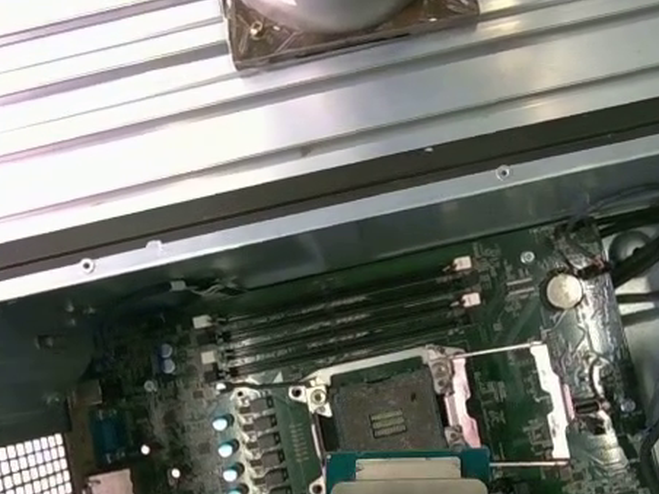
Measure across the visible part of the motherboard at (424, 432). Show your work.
True span ~ 30.1 cm
Endpoints: (87, 487), (635, 398)
Span in pixels = sqrt((635 - 87)**2 + (487 - 398)**2) = 555 px
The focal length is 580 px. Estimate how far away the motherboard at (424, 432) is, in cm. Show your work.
Distance from the camera = focal length * true span / span in pixels = 580 * 30.1 / 555 = 31.5 cm
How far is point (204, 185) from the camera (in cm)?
36.8
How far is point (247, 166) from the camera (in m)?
0.37
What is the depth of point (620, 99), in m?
0.36
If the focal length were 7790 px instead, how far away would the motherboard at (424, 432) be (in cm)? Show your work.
Distance from the camera = focal length * true span / span in pixels = 7790 * 30.1 / 555 = 422.5 cm
